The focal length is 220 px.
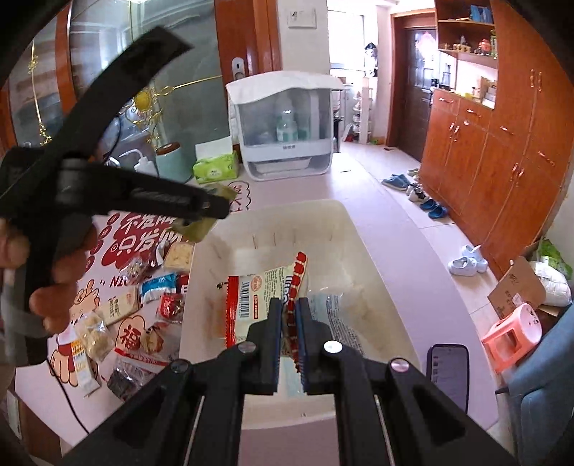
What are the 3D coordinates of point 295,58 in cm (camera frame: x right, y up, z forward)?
(2.3, 58.2, 49.1)

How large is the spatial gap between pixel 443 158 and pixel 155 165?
2064 millimetres

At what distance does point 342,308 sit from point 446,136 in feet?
6.418

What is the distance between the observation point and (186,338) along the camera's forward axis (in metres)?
0.214

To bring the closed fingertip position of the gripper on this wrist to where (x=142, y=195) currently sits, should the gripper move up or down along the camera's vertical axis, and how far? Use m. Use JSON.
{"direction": "up", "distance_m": 0.059}

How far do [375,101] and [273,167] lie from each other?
2.942 metres

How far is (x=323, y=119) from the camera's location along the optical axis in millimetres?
499

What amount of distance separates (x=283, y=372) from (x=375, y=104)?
3394 mm

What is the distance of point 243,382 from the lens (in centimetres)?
6.4

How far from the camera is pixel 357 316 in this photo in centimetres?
29.9

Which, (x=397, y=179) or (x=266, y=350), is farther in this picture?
(x=397, y=179)

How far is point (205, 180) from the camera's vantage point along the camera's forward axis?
624 millimetres

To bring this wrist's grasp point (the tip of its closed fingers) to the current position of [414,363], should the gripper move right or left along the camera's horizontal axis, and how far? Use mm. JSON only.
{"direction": "right", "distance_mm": 126}

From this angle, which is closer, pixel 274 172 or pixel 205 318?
pixel 205 318

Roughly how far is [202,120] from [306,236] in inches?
22.42

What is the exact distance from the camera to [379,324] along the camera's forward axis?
9.85 inches

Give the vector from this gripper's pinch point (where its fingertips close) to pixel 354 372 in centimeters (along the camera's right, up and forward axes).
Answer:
(2.1, -0.5, -6.8)

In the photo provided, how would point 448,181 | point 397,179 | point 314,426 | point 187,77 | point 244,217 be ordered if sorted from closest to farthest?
point 314,426, point 244,217, point 187,77, point 448,181, point 397,179

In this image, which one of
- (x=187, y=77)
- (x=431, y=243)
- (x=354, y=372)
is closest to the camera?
(x=354, y=372)

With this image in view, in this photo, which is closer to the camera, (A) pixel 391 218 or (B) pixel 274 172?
(A) pixel 391 218

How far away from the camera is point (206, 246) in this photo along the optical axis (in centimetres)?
34.8

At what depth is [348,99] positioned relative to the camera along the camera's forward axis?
251.5cm

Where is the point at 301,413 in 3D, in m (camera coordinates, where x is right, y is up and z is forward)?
(0.017, -0.200, 0.208)

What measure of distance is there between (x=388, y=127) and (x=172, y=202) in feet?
10.998

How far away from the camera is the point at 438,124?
53.85 inches

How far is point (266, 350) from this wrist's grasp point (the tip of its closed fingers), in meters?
0.054

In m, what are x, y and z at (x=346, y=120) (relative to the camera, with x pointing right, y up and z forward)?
(0.857, 1.851, 2.745)
